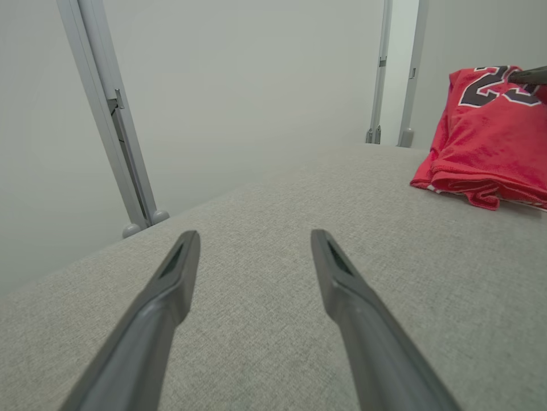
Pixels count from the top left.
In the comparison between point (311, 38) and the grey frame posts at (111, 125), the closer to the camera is the grey frame posts at (111, 125).
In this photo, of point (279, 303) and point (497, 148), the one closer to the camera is point (279, 303).
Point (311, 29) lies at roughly 32.4 inches from the camera.
